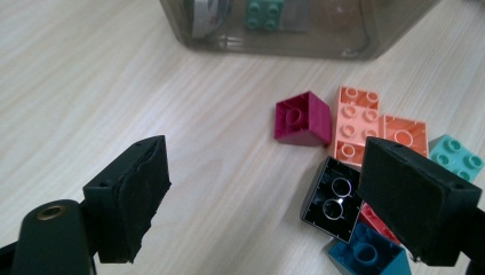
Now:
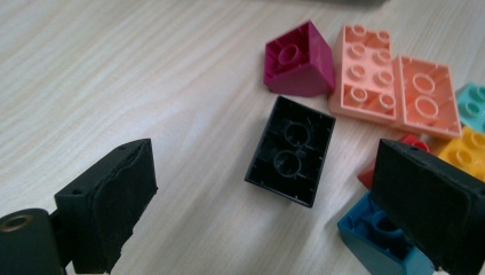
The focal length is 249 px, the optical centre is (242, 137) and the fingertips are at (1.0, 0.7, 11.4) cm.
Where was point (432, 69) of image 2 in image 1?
[412, 125]
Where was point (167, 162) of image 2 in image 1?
[203, 201]
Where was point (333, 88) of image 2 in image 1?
[329, 142]
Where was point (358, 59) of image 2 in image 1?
[350, 118]
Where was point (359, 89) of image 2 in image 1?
[348, 147]
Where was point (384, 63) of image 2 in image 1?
[371, 121]
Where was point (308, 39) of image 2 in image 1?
[308, 107]
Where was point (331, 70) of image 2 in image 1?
[327, 127]
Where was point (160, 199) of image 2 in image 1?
[199, 231]
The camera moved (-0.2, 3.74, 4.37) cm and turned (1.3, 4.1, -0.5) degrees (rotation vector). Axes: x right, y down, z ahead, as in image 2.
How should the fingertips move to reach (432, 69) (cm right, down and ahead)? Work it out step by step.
In image 1: (412, 125)
Lens distortion: small
Without the rotation = (412, 125) rotated by (-1.3, -4.1, 0.5) degrees = (387, 132)
Parallax in y = 132 - 69 = 63 px
Pixels from centre = 132 - 137 = -5 px
Depth = (focal length * move down - pixels from centre * move ahead) / parallax = (249 * 3.74 - (-5) * 4.37) / 63 = (931.26 - (-21.85)) / 63 = 953.11 / 63 = 15.1 cm
Right of the camera ~ 11.7 cm
Down from the camera ~ -4.2 cm
From the fingertips = (right, down, depth) - fingertips = (11.7, -4.2, 15.1) - (1.0, 0.7, 11.4) = (10.7, -4.9, 3.7) cm
Is that point where the fingertips would close? no
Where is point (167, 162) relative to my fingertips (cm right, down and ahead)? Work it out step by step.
In image 1: (203, 201)
Lens distortion: small
Without the rotation = (203, 201) rotated by (-1.3, -4.1, 0.5) degrees = (184, 208)
Parallax in y = 208 - 162 = 46 px
Pixels from centre = 208 - 137 = 71 px
Depth = (focal length * move down - pixels from centre * move ahead) / parallax = (249 * 3.74 - 71 * 4.37) / 46 = (931.26 - 310.27) / 46 = 620.99 / 46 = 13.5 cm
Right of the camera = (x - centre x) * depth / focal length = (167 - 242) * 13.5 / 249 = -4.1 cm
Down from the camera = (y - centre y) * depth / focal length = (162 - 137) * 13.5 / 249 = 1.4 cm
From the fingertips = (right, down, depth) - fingertips = (-4.1, 1.4, 13.5) - (1.0, 0.7, 11.4) = (-5.1, 0.7, 2.1) cm
Is that point where the fingertips would close? no
